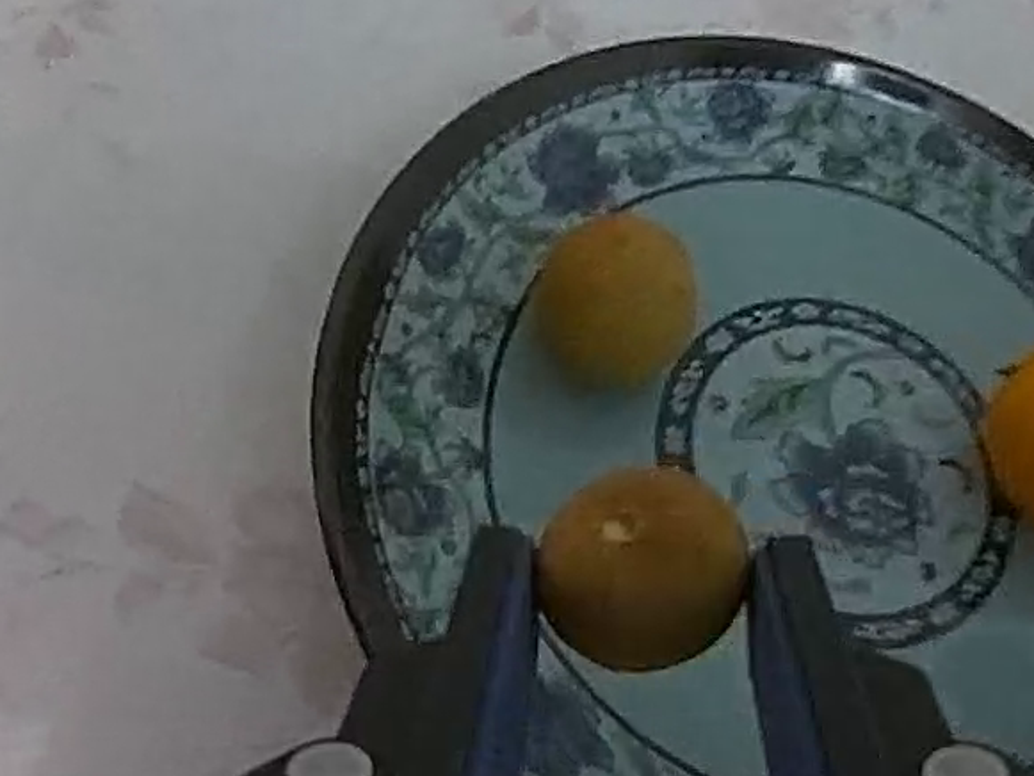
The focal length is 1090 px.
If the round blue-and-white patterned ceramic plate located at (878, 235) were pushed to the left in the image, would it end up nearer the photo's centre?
Yes
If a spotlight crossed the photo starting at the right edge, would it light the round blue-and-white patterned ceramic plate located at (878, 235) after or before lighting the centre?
Before
